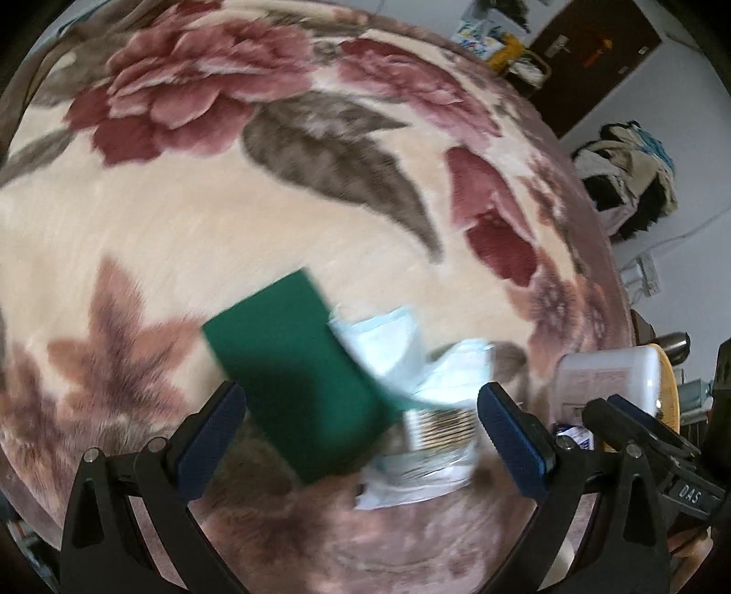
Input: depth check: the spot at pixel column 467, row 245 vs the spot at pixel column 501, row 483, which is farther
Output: the spot at pixel column 467, row 245
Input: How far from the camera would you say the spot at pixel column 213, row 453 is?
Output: 7.8cm
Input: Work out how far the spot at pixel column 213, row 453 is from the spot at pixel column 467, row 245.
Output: 32.0cm
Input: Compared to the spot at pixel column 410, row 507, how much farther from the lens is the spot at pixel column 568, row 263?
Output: 19.1cm
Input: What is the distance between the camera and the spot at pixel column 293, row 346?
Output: 20.8cm
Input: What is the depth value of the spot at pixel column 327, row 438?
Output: 19.7cm
